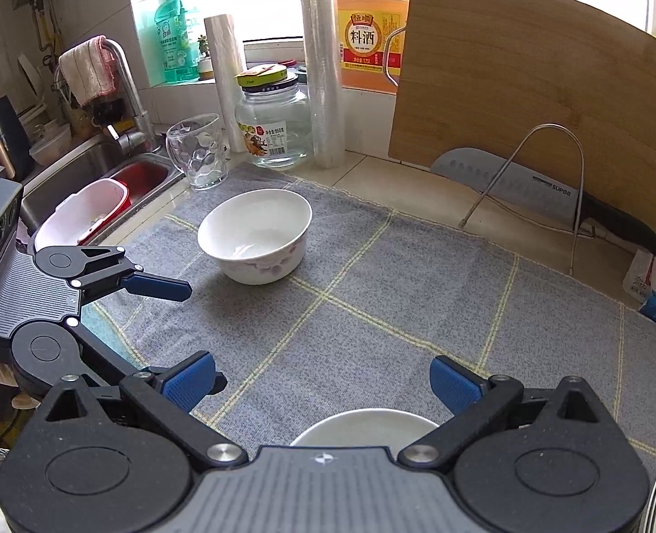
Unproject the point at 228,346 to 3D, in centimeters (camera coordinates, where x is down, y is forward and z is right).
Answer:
(6.9, 27.8, -8.7)

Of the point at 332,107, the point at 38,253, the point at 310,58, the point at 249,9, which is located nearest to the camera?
the point at 38,253

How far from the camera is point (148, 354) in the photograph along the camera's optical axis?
0.883ft

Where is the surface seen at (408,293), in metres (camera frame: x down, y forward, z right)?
(0.025, 0.306, 0.075)

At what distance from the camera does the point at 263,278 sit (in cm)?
30.2

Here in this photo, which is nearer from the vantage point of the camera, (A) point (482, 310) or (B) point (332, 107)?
(A) point (482, 310)

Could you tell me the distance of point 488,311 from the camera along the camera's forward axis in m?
0.285

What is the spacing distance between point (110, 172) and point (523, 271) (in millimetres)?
756

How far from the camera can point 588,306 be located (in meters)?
0.275

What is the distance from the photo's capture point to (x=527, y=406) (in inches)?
2.89

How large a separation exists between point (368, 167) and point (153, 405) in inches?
18.16

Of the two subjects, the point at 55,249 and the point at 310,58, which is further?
the point at 310,58

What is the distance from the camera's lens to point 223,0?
556mm

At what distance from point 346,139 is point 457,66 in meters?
0.236

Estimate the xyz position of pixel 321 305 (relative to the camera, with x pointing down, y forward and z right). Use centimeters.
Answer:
(3.6, 30.5, -0.6)

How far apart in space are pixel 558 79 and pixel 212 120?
18.01 inches

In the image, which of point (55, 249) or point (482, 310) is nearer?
point (55, 249)

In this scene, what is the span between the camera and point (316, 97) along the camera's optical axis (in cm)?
41.4

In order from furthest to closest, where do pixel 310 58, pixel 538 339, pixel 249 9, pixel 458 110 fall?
pixel 249 9 > pixel 310 58 > pixel 458 110 > pixel 538 339

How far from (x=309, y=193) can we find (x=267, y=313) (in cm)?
18.8

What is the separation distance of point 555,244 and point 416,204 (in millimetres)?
186

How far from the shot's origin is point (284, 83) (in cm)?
40.9

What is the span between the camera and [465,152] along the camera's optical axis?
33.1cm
